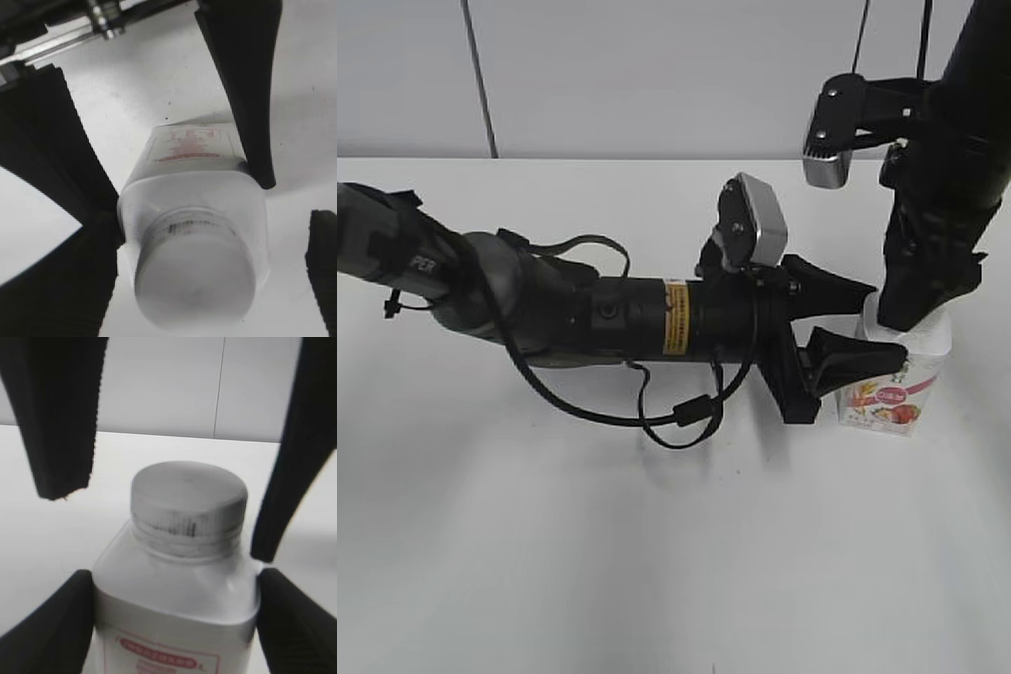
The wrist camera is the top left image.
Euclidean distance, fingertips → the cap at pixel <194, 286>? Answer: 0.6 inches
